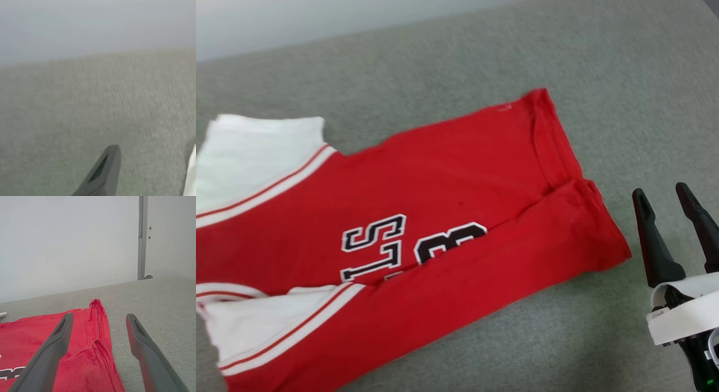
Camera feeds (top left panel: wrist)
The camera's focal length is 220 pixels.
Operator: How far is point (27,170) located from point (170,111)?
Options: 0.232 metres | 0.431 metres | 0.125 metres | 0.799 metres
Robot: 0.125 metres
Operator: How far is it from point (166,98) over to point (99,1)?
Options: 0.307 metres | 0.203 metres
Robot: 0.203 metres
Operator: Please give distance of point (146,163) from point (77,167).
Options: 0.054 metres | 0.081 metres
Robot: 0.054 metres
